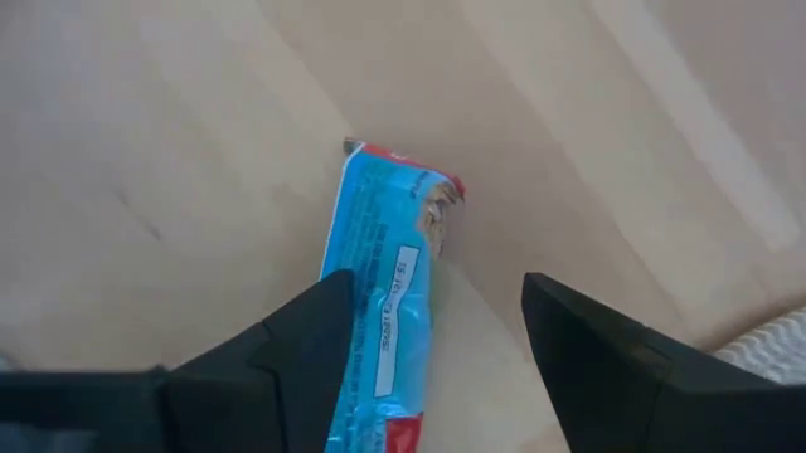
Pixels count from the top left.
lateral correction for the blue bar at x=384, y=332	left
